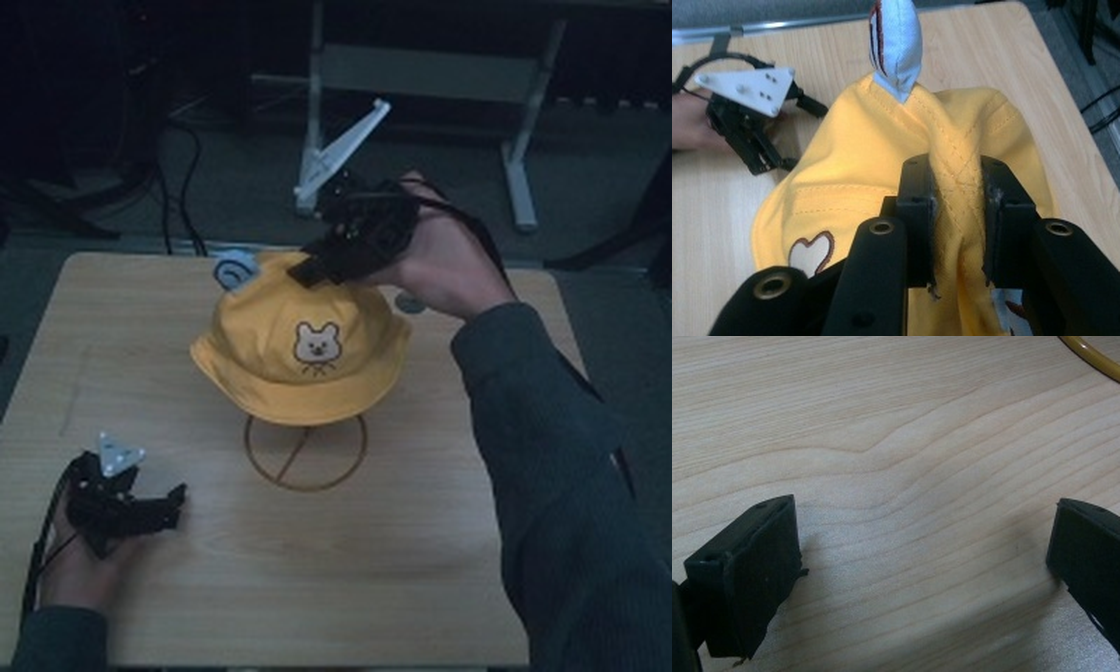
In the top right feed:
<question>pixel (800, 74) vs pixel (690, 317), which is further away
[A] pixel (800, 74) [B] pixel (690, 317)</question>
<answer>[A] pixel (800, 74)</answer>
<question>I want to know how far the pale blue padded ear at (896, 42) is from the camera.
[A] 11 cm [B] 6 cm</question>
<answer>[A] 11 cm</answer>
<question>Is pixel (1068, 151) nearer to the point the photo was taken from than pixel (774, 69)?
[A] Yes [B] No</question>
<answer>[B] No</answer>
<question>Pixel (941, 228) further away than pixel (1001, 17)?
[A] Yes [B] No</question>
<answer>[B] No</answer>
